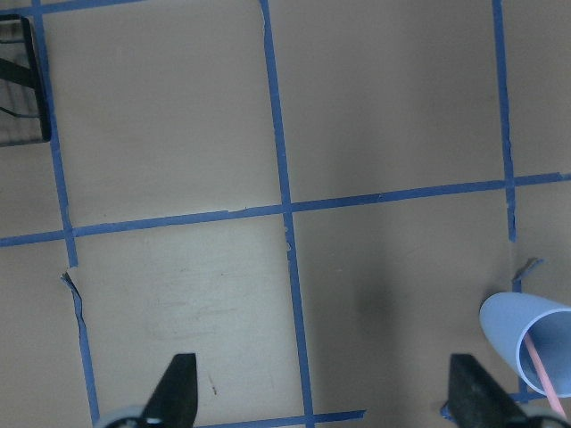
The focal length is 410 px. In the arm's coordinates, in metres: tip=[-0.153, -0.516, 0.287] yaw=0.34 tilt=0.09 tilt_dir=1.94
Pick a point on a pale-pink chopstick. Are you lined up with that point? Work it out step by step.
Pale-pink chopstick: at (546, 382)
Going straight down, the gripper lands at: (302, 262)
Error right in the image: about 0.208 m
Error up in the image: about -0.096 m
Image right, in the arm's axes = (cos(yaw), sin(yaw)) = (cos(0.34), sin(0.34)) = (0.943, 0.333)
Image up, in the arm's axes = (-sin(yaw), cos(yaw)) = (-0.333, 0.943)
Move = error right * image right + error up * image up = 0.208 * (0.943, 0.333) + (-0.096) * (-0.333, 0.943) = (0.228, -0.021) m
Target = tip + move = (-0.153, -0.516) + (0.228, -0.021) = (0.075, -0.537) m
Length of the move = sqrt(0.228^2 + (-0.021)^2) = 0.229 m
Lined up (within 0.02 m)? 0.229 >= 0.02, so no
